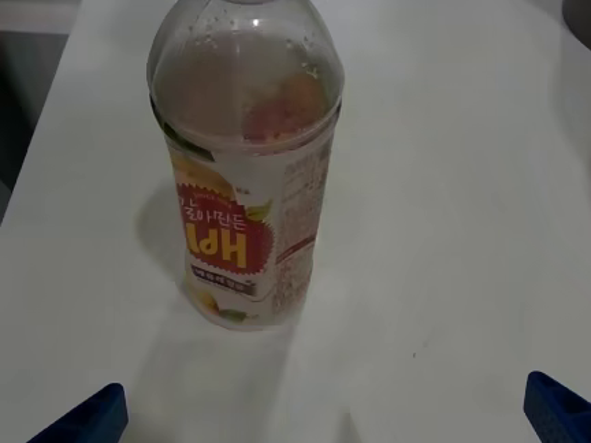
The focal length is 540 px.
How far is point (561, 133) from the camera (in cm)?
40.7
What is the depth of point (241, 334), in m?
0.28
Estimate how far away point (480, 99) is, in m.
0.42
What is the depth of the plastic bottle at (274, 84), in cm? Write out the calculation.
True size ≈ 6.2 cm
Endpoints: (152, 109), (342, 71)
Apparent size = √((342 - 152)² + (109 - 71)²) = 194 px
Distance from the camera = focal length × true size / apparent size = 540 × 6.2 / 194 = 17.3 cm
